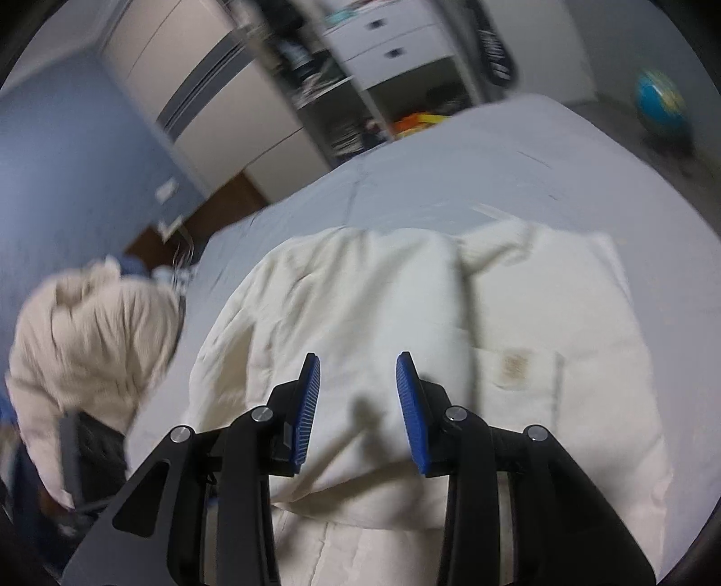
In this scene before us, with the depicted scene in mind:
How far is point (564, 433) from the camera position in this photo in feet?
0.38

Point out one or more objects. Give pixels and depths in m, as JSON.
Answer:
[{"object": "bed", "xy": [450, 180], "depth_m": 0.481}]

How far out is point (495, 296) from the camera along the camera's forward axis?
21.5cm

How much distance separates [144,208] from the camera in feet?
4.29

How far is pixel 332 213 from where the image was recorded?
678 millimetres

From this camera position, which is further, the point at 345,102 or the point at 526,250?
the point at 345,102

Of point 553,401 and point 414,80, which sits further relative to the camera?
point 414,80

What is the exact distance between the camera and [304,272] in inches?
9.22

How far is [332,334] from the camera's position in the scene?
186mm

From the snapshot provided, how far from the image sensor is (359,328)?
18.7 centimetres

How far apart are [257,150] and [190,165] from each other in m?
0.62

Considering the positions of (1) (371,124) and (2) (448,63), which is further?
(1) (371,124)

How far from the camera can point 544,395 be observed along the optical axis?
0.458ft

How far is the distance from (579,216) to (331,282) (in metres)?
0.32

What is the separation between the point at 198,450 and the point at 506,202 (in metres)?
0.44

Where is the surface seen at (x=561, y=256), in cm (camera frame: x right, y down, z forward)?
(18.1, -3.3, 19.9)

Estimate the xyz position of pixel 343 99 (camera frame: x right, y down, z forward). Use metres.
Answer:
(-0.095, -1.220, 1.446)

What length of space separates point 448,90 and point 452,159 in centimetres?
133.1
